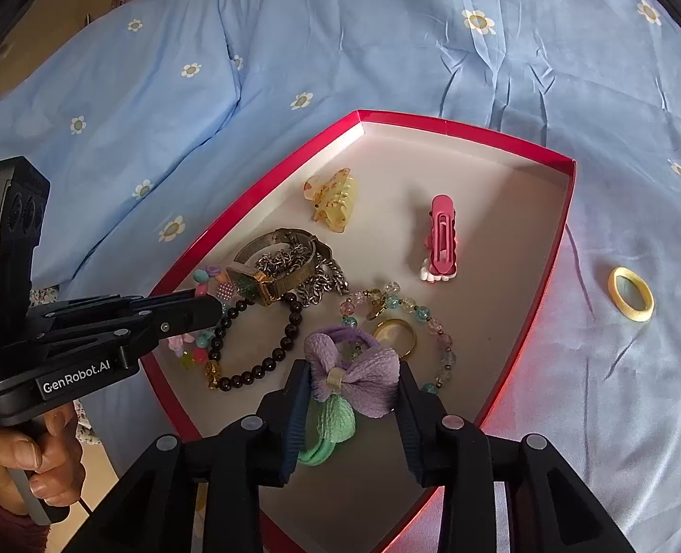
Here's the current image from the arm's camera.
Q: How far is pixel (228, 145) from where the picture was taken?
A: 460mm
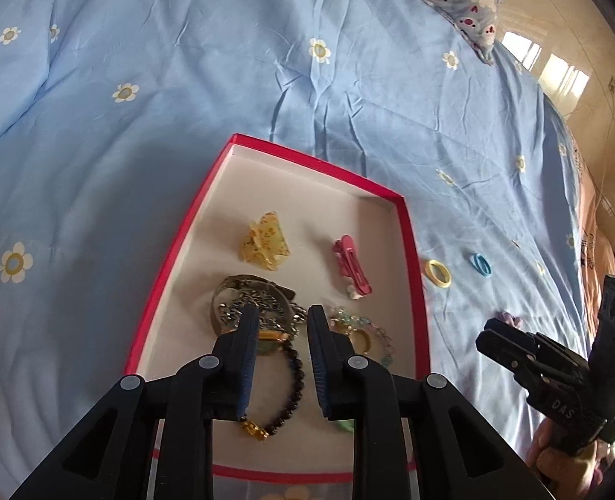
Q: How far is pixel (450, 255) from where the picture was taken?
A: 326mm
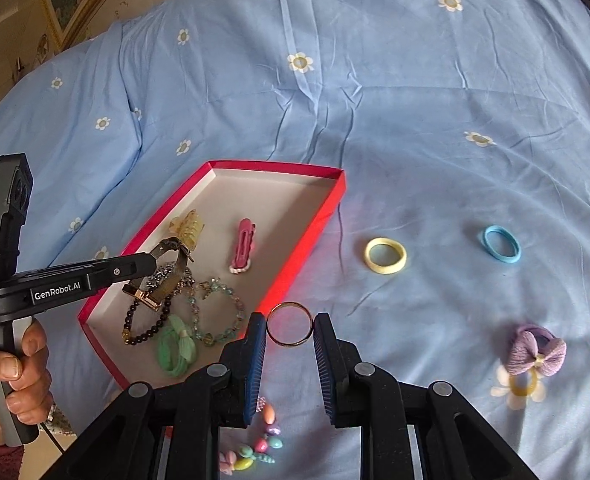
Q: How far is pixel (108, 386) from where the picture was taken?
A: 188mm
